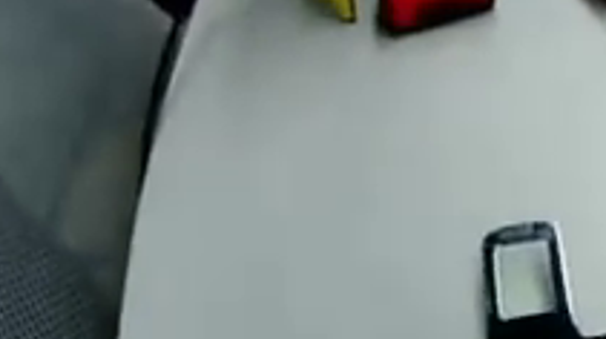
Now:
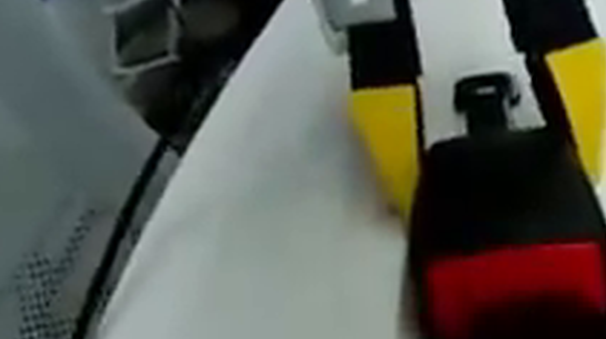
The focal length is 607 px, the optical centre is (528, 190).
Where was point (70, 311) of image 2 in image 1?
[133, 122]
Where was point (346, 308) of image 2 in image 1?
[334, 46]
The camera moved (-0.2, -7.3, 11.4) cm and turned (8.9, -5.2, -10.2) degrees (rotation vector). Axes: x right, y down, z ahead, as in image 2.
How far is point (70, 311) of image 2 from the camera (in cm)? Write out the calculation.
Match in image 1: (133, 122)
Lens distortion: too large to triangulate
Depth by eye ≈ 18.0 cm
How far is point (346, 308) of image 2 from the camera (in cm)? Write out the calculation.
Match in image 1: (334, 46)
Lens distortion: too large to triangulate
Depth by eye ≈ 17.3 cm
